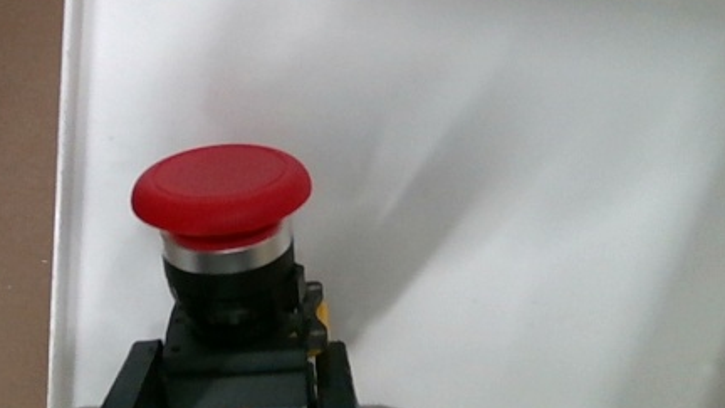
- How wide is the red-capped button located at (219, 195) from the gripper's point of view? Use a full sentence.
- To fit around the red-capped button located at (219, 195), the fingers should spread 0.037 m.
